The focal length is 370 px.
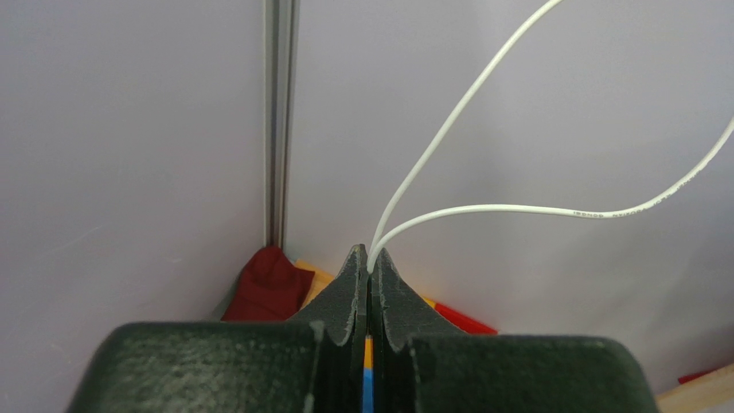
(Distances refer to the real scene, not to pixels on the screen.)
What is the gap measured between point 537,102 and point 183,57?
38.3cm

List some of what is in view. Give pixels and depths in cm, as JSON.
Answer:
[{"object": "wall", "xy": [129, 129], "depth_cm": 34.4}]

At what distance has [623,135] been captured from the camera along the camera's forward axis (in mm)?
411

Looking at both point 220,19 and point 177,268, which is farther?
point 177,268

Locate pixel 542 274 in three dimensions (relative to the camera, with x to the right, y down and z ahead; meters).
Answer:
(0.259, 0.098, 0.566)

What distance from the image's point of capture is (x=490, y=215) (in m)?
0.539

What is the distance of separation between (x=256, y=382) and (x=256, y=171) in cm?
60.1

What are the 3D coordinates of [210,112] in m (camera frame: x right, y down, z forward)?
(-0.191, -0.116, 0.438)

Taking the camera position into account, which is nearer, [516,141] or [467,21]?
[467,21]

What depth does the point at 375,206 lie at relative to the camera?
2.014 feet

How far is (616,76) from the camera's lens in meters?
0.382

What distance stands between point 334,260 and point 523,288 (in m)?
0.350

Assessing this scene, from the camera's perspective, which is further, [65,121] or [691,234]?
[691,234]

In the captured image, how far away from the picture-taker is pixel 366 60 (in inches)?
18.59

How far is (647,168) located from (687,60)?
11.8 cm

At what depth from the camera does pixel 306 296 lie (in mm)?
718

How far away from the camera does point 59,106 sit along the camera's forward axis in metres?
0.280

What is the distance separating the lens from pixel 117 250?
1.280ft
